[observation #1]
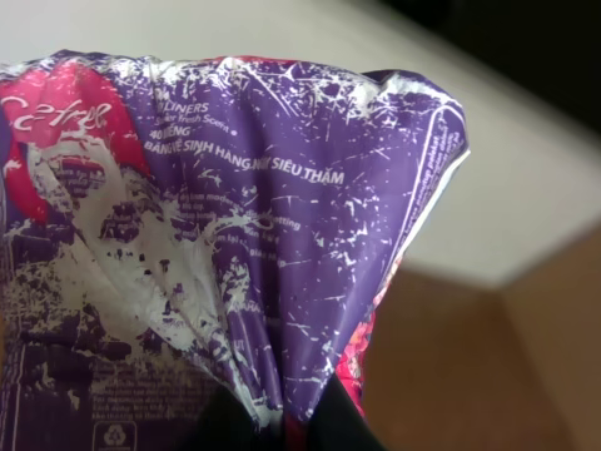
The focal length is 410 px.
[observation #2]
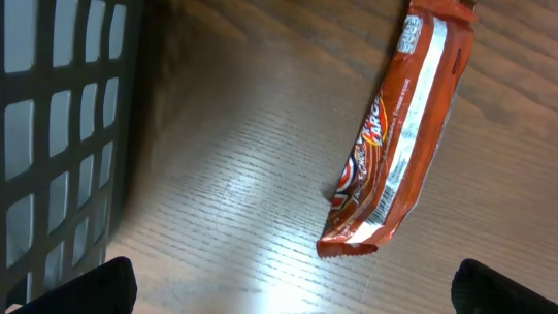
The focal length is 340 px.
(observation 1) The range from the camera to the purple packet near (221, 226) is 96 millimeters.
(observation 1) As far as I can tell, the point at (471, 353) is 870 millimeters from the camera.
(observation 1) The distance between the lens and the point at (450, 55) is 522 millimeters.
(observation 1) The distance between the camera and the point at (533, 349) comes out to 940 millimeters.
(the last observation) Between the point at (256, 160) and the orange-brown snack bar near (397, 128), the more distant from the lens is the point at (256, 160).
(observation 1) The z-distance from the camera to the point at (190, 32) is 440 millimeters.
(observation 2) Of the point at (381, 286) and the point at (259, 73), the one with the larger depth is the point at (381, 286).
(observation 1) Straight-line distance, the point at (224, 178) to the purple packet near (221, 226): 12 millimeters.
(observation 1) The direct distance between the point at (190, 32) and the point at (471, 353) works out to 802 millimeters.
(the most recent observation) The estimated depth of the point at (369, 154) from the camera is 211 millimeters.
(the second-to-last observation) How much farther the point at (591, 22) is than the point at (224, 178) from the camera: 438 millimeters.
